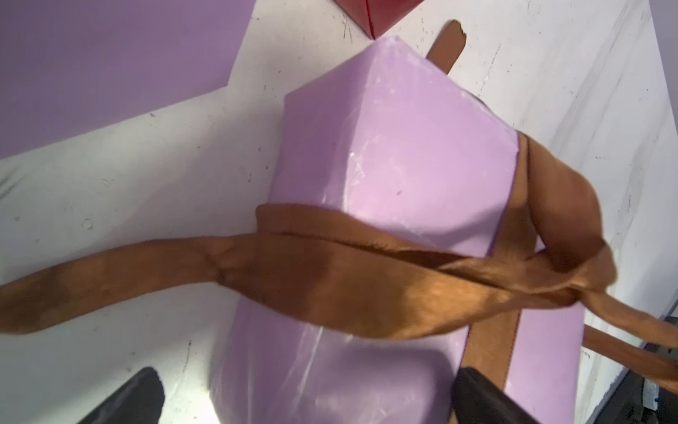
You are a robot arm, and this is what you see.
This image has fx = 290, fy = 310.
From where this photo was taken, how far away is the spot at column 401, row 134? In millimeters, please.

The depth is 90 mm.

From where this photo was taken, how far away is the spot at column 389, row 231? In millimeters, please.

The depth is 84 mm.

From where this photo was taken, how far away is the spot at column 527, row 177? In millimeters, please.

The depth is 116 mm.

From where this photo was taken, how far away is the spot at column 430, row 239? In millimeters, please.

The depth is 92 mm.

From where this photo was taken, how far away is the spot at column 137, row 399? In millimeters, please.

The depth is 73 mm.

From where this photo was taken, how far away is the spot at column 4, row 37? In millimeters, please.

The depth is 52 mm.

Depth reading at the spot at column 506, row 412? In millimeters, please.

It's roughly 79 mm from the lens.

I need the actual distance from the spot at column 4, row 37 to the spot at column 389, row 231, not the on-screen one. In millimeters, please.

My estimate is 94 mm.

